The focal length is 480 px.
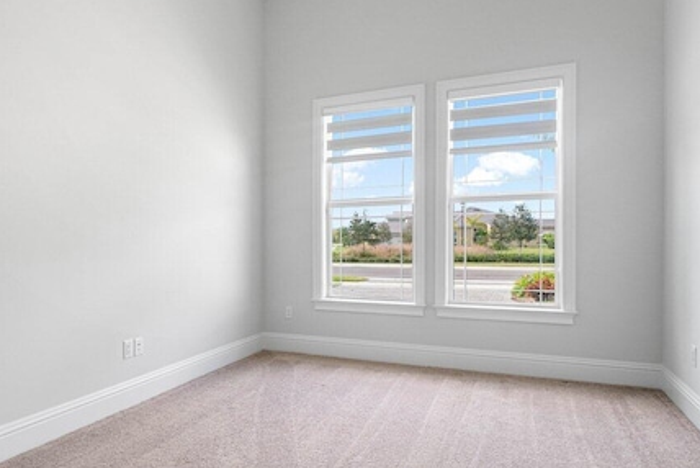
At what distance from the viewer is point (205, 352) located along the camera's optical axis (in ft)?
12.0

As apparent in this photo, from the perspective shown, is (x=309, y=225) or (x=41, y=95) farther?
(x=309, y=225)

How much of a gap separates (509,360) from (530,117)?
6.09 ft

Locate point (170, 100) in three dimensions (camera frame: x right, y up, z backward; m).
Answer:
(-1.27, 0.94, -3.31)

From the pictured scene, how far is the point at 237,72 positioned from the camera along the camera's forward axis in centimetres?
410

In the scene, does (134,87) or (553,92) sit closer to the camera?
(134,87)

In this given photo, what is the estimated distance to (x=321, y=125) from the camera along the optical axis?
4302 millimetres

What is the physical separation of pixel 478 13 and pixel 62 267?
3.44 meters

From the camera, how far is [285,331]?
4.39 m

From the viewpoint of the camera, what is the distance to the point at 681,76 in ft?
10.0

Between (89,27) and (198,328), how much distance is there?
2.15 m

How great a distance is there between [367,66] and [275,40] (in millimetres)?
974

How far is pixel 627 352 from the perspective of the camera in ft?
11.4

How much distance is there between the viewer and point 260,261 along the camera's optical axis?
4.43 m

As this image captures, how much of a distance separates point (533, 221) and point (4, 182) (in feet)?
11.3

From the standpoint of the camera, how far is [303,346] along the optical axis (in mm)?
4312

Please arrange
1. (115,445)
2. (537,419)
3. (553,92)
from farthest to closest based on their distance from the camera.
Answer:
(553,92) > (537,419) > (115,445)

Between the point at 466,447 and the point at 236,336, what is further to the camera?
the point at 236,336

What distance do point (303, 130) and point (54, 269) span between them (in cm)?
246

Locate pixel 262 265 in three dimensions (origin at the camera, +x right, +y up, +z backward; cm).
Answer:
(-83, -30, -445)

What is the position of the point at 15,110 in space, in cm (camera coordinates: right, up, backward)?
(-166, 61, -227)

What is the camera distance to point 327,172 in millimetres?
4353

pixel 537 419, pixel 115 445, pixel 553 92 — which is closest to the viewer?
pixel 115 445
